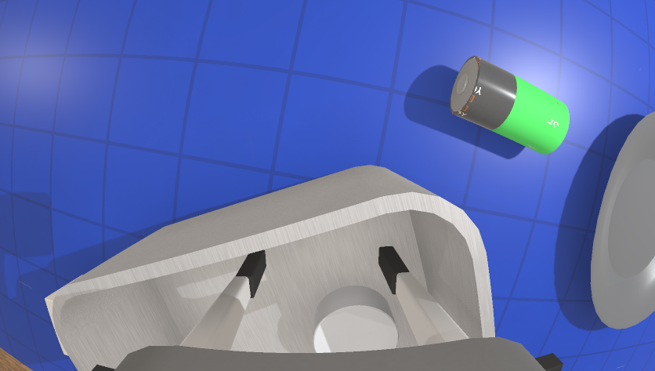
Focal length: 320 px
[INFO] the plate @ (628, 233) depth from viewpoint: 0.176 m
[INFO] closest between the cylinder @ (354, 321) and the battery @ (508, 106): the battery
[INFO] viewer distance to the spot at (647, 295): 0.174 m
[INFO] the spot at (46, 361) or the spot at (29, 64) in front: the spot at (29, 64)
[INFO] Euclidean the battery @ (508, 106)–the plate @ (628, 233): 0.174 m
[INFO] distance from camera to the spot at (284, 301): 0.181 m
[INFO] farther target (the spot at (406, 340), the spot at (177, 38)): the spot at (406, 340)
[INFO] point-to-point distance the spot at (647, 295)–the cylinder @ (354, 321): 0.270 m
